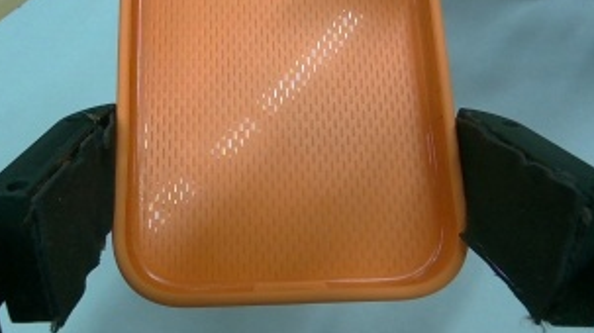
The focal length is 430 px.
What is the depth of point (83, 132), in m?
0.08
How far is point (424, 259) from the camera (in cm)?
8.9
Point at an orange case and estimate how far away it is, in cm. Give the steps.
Pixel: (289, 202)
Endpoints: (118, 94), (449, 94)
Apparent span = 449 - 118 = 331 px
Real span ≈ 7.1 cm
Depth = focal length · real span / apparent span = 430 · 7.1 / 331 = 9.2 cm
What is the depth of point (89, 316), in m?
0.20
